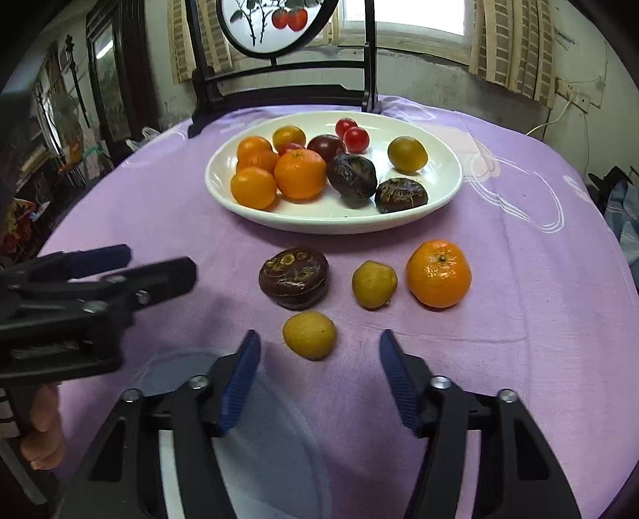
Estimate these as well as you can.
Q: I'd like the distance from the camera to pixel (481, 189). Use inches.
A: 8.3
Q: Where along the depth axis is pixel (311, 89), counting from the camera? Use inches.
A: 13.4
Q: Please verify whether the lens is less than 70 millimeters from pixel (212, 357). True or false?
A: false
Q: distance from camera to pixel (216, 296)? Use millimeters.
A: 159
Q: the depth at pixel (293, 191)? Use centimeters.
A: 19.1
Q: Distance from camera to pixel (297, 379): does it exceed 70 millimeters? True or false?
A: true
